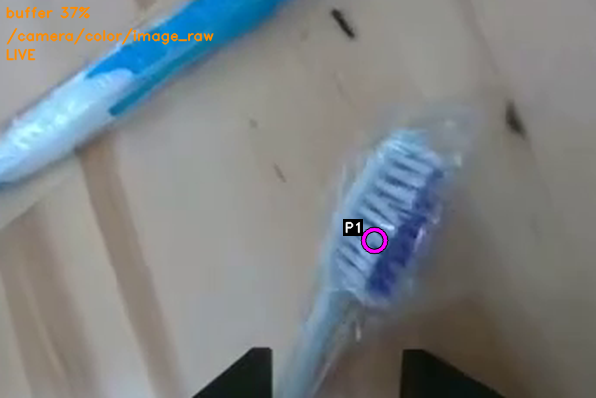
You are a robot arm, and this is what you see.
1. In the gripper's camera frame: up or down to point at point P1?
up
